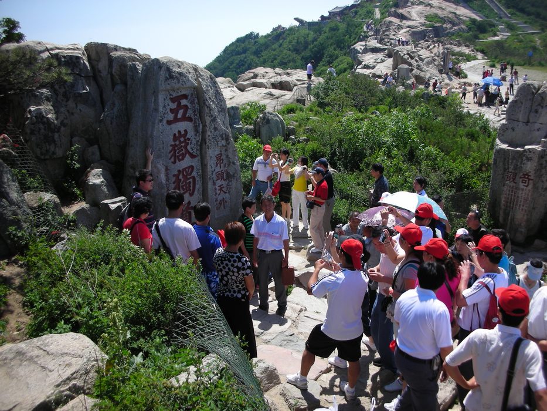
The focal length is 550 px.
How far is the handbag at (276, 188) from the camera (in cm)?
1180.0
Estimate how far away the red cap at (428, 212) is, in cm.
625.0
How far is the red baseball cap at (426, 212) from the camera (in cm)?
625.0
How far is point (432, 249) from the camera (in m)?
4.730
